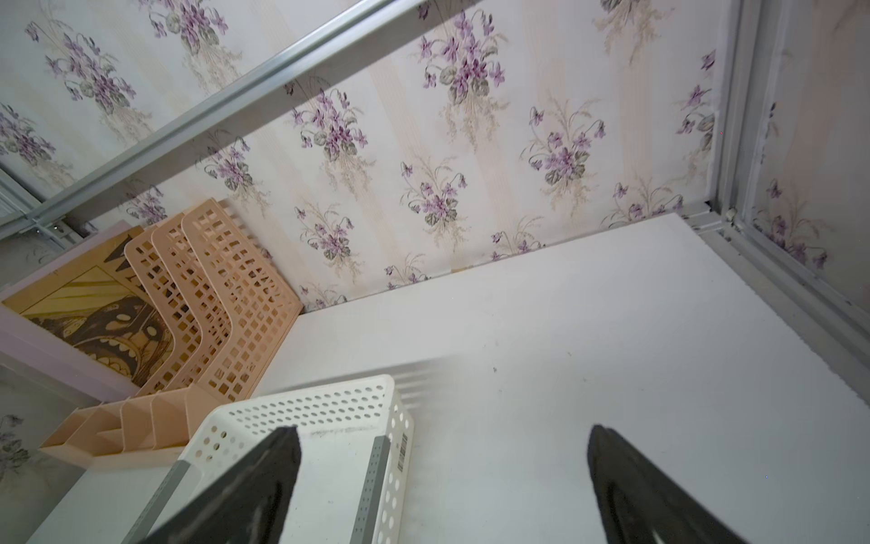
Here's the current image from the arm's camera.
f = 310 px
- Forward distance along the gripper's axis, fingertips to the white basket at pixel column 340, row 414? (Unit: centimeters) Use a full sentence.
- Only counting the approach direction, the white basket at pixel column 340, row 414 is forward of the fingertip plane by 21.9 centimeters.
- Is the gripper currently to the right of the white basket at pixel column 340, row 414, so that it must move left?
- Yes
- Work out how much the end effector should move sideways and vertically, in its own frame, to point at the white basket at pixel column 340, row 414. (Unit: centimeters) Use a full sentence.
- The sideways and vertical offset from the gripper's axis to the white basket at pixel column 340, row 414 is 13.2 centimeters left and 25.2 centimeters down.
